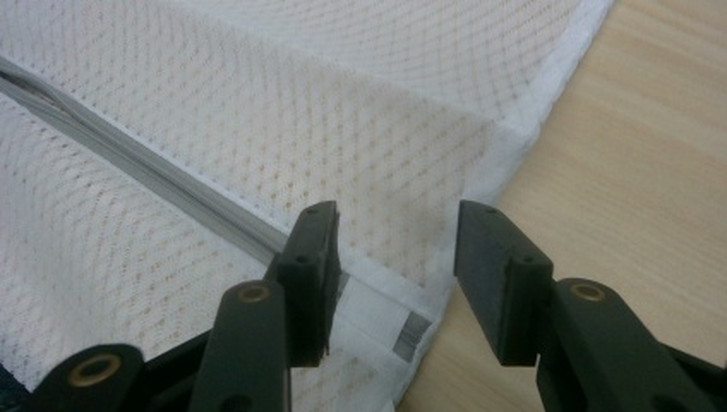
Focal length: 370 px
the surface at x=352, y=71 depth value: 6.6 in
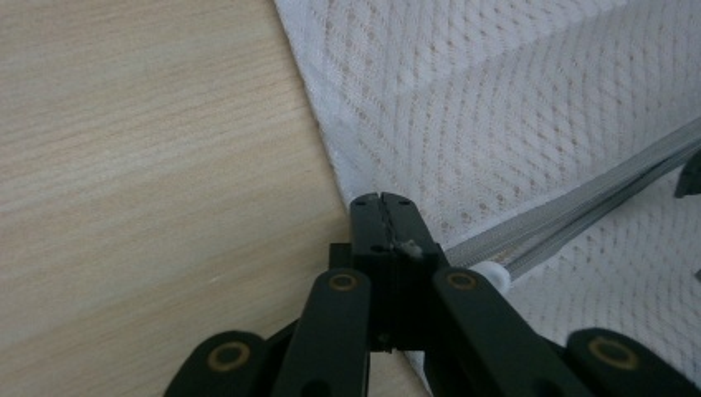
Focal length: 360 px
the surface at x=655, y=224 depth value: 5.6 in
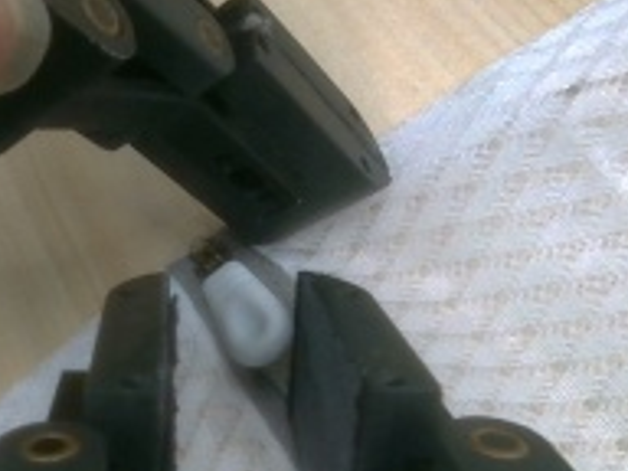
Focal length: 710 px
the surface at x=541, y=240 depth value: 4.8 in
